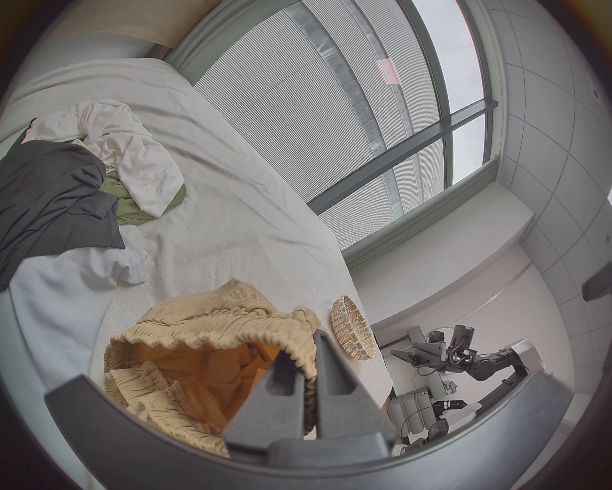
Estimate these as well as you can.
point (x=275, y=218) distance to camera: 66 cm.
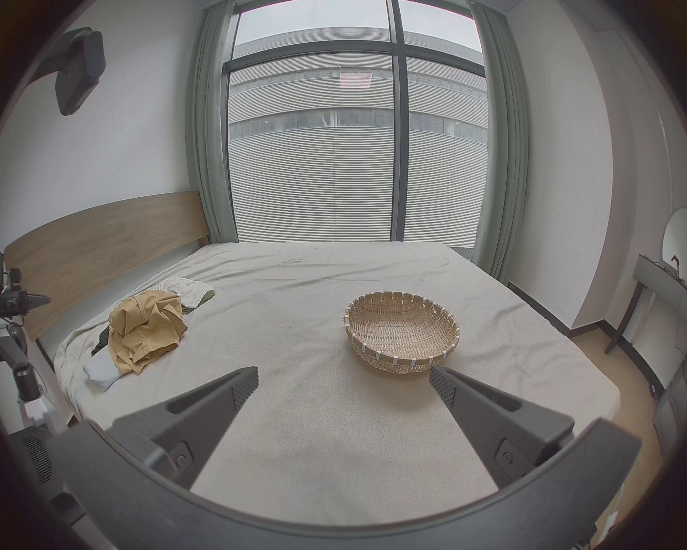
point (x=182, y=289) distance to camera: 61 cm.
